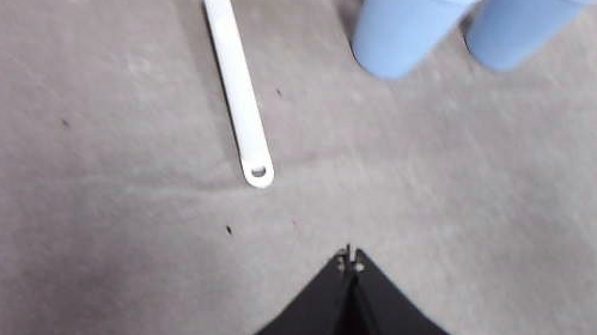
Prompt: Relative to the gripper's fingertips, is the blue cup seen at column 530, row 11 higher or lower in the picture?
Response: Higher.

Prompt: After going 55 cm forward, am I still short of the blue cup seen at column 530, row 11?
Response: Nope.

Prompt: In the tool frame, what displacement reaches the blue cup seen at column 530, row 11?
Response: 14.3 cm to the right, then 3.0 cm up, then 33.1 cm forward.

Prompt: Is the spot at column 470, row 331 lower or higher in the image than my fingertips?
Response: Lower.

